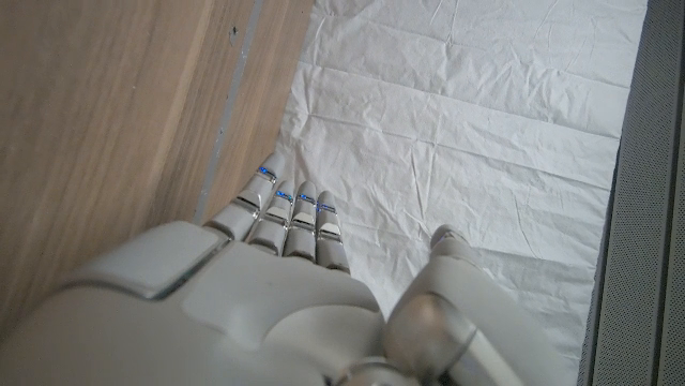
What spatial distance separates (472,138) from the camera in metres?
0.558

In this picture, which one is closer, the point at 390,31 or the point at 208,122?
the point at 208,122

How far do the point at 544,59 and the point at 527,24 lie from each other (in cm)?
9.0

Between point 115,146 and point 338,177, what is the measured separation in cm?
40.1

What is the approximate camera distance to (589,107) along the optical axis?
1.943ft

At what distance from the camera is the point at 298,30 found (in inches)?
18.23

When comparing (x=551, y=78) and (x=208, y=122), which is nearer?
(x=208, y=122)

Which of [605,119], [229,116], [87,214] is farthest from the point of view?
[605,119]

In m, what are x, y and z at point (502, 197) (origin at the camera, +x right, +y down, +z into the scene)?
(0.389, -0.002, 0.560)

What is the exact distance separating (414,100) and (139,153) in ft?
1.750

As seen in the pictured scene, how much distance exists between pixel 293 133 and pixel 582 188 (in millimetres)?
712

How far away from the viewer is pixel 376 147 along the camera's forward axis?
53.0 centimetres

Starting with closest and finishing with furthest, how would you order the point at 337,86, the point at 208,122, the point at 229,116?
the point at 208,122, the point at 229,116, the point at 337,86

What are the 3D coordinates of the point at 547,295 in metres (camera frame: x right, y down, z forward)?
(0.505, 0.215, 0.571)

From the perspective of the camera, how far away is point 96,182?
0.127m

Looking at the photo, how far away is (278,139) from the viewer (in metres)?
0.510

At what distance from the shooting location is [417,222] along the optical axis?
0.529 m

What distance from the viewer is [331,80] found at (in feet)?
1.749

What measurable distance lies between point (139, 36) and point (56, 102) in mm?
55

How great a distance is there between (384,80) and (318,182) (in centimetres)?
26.7

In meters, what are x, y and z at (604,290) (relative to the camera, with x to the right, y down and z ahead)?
(1.236, 0.391, 1.100)

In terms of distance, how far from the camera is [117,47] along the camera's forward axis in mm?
120
